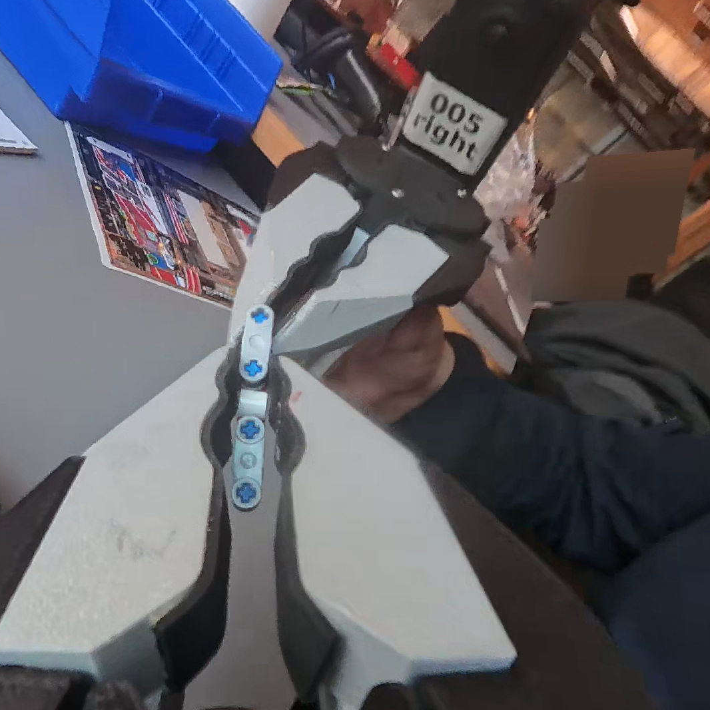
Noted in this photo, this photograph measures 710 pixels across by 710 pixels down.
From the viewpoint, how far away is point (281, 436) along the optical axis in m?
0.108

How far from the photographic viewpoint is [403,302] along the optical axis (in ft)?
0.618

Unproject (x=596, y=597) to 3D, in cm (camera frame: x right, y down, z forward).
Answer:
(16.2, 17.3, 40.0)

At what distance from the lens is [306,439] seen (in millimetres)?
98

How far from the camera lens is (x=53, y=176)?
29.3cm

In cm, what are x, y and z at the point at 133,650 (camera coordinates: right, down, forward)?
(-2.7, 3.6, 5.8)

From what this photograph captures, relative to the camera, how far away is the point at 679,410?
0.984 m

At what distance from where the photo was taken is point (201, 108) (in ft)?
1.385

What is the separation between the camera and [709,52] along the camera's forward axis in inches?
226.77

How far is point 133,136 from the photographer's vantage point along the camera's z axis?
0.404 m

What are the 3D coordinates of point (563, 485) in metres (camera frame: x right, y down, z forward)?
(0.141, 0.098, 0.412)

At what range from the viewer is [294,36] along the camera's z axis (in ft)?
2.849
